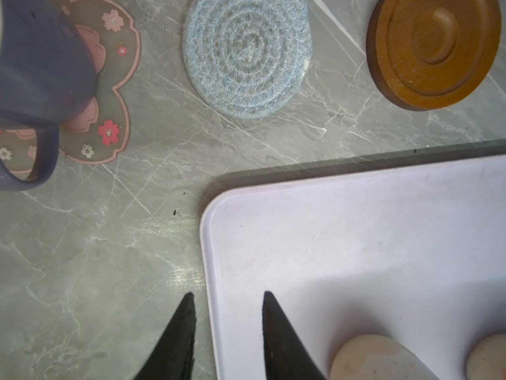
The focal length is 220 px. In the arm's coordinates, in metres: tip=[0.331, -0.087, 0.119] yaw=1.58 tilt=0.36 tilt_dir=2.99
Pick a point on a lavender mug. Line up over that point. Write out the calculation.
Lavender mug: at (24, 54)
Where the gripper would land: (220, 227)
Error right in the image: about -0.092 m
Error up in the image: about 0.104 m
Image right, in the arm's axes = (cos(yaw), sin(yaw)) = (cos(1.58), sin(1.58)) = (-0.009, 1.000)
Image up, in the arm's axes = (-sin(yaw), cos(yaw)) = (-1.000, -0.009)
Move = error right * image right + error up * image up = -0.092 * (-0.009, 1.000) + 0.104 * (-1.000, -0.009) = (-0.103, -0.093) m
Goal = tip + move = (0.331, -0.087) + (-0.103, -0.093) = (0.228, -0.180) m
Distance to move = sqrt((-0.103)^2 + (-0.093)^2) = 0.139 m
Lined up already (within 0.02 m)? 0.139 >= 0.02, so no
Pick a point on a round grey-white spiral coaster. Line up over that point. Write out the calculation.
Round grey-white spiral coaster: at (247, 51)
Where the gripper would land: (220, 227)
Error right in the image: about 0.023 m
Error up in the image: about 0.137 m
Image right, in the arm's axes = (cos(yaw), sin(yaw)) = (cos(1.58), sin(1.58)) = (-0.009, 1.000)
Image up, in the arm's axes = (-sin(yaw), cos(yaw)) = (-1.000, -0.009)
Move = error right * image right + error up * image up = 0.023 * (-0.009, 1.000) + 0.137 * (-1.000, -0.009) = (-0.137, 0.022) m
Goal = tip + move = (0.331, -0.087) + (-0.137, 0.022) = (0.194, -0.065) m
Distance to move = sqrt((-0.137)^2 + 0.022^2) = 0.139 m
Lined up already (within 0.02 m)? 0.139 >= 0.02, so no
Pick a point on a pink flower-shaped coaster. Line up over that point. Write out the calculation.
Pink flower-shaped coaster: at (107, 132)
Where the gripper would land: (220, 227)
Error right in the image: about -0.091 m
Error up in the image: about 0.077 m
Image right, in the arm's axes = (cos(yaw), sin(yaw)) = (cos(1.58), sin(1.58)) = (-0.009, 1.000)
Image up, in the arm's axes = (-sin(yaw), cos(yaw)) = (-1.000, -0.009)
Move = error right * image right + error up * image up = -0.091 * (-0.009, 1.000) + 0.077 * (-1.000, -0.009) = (-0.076, -0.092) m
Goal = tip + move = (0.331, -0.087) + (-0.076, -0.092) = (0.255, -0.179) m
Distance to move = sqrt((-0.076)^2 + (-0.092)^2) = 0.119 m
Lined up already (within 0.02 m)? 0.119 >= 0.02, so no
